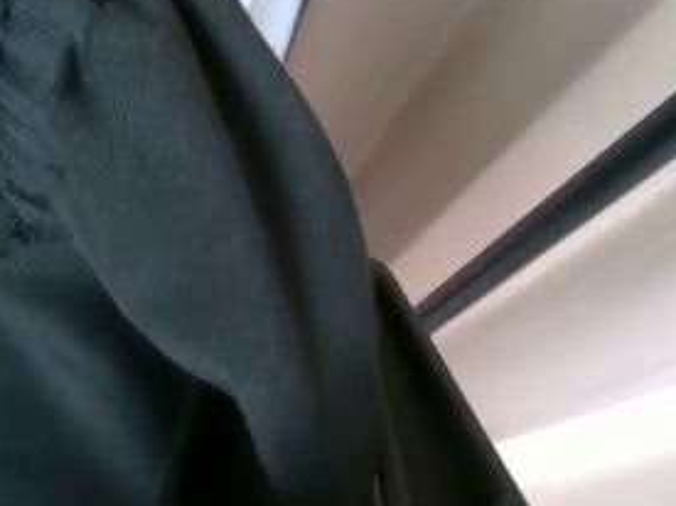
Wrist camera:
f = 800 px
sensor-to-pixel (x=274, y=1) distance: 638 millimetres
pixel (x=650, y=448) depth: 788 millimetres
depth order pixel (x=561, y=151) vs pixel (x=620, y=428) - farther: pixel (x=620, y=428)
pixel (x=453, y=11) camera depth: 666 millimetres
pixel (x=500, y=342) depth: 860 millimetres
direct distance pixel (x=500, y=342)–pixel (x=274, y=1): 429 millimetres
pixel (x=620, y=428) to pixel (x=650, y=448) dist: 47 millimetres
